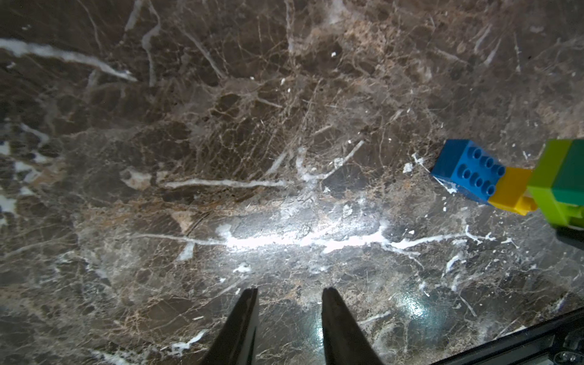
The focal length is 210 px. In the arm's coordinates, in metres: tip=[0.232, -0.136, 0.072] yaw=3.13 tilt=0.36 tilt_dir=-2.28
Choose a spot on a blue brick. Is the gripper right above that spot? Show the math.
Blue brick: pixel (465, 166)
Where the gripper would land: (269, 236)
Gap right in the image ≈ 0.152 m
Gap up in the image ≈ 0.049 m
Image right, in the arm's axes = (cos(yaw), sin(yaw)) = (cos(3.13), sin(3.13)) = (-1.000, 0.012)
Image up, in the arm's axes = (-sin(yaw), cos(yaw)) = (-0.012, -1.000)
Move = gap right × image right + gap up × image up = 0.152 × (-1.000, 0.012) + 0.049 × (-0.012, -1.000) = (-0.153, -0.047) m
Goal = tip + move = (0.232, -0.136) + (-0.153, -0.047) = (0.079, -0.183) m
Distance to move = √((-0.153)² + (-0.047)²) = 0.160 m
Lined up (within 0.02 m)? 0.160 ≥ 0.02, so no
